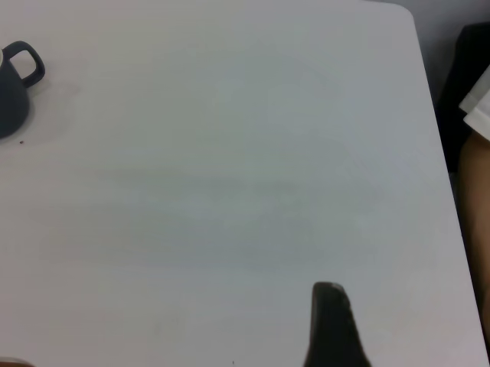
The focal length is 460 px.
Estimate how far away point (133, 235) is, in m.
0.498
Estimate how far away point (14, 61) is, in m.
0.609
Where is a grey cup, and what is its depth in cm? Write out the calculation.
Location: (12, 96)
Endpoints: (22, 41), (22, 125)
Apparent size = 125 - 41 = 84 px
Physical size: about 9.6 cm
Depth = focal length * physical size / apparent size = 460 * 9.6 / 84 = 52.6 cm
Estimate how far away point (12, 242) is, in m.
0.485
